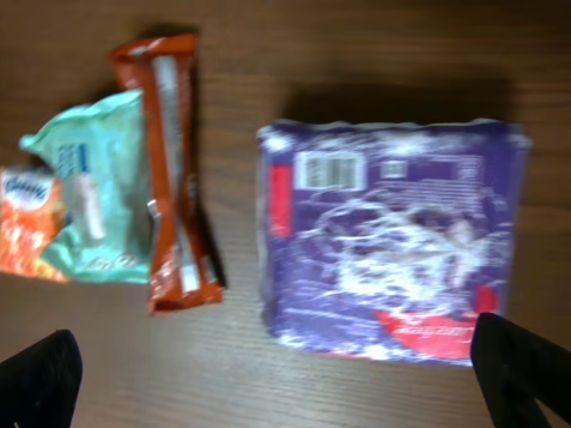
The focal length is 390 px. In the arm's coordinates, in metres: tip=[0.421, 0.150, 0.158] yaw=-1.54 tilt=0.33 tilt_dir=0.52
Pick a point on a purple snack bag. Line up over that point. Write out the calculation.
Purple snack bag: pixel (390, 197)
Spot straight below the gripper: (300, 253)
Gap right in the image ≈ 0.043 m
Gap up in the image ≈ 0.030 m
Image right, in the arm's axes = (cos(yaw), sin(yaw)) = (cos(-1.54), sin(-1.54)) = (0.031, -1.000)
Image up, in the arm's axes = (-sin(yaw), cos(yaw)) = (1.000, 0.031)
Move = gap right × image right + gap up × image up = 0.043 × (0.031, -1.000) + 0.030 × (1.000, 0.031) = (0.031, -0.042) m
Goal = tip + move = (0.421, 0.150) + (0.031, -0.042) = (0.452, 0.108) m
Distance to move = √(0.031² + (-0.042)²) = 0.052 m
Lined up before the move (within 0.02 m)? 0.052 ≥ 0.02, so no
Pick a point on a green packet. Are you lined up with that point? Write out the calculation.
Green packet: pixel (86, 143)
Spot straight below the gripper: (300, 253)
Gap right in the image ≈ -0.126 m
Gap up in the image ≈ 0.056 m
Image right, in the arm's axes = (cos(yaw), sin(yaw)) = (cos(-1.54), sin(-1.54)) = (0.031, -1.000)
Image up, in the arm's axes = (-sin(yaw), cos(yaw)) = (1.000, 0.031)
Move = gap right × image right + gap up × image up = -0.126 × (0.031, -1.000) + 0.056 × (1.000, 0.031) = (0.052, 0.128) m
Goal = tip + move = (0.421, 0.150) + (0.052, 0.128) = (0.473, 0.278) m
Distance to move = √(0.052² + 0.128²) = 0.138 m
Lined up (within 0.02 m)? 0.138 ≥ 0.02, so no
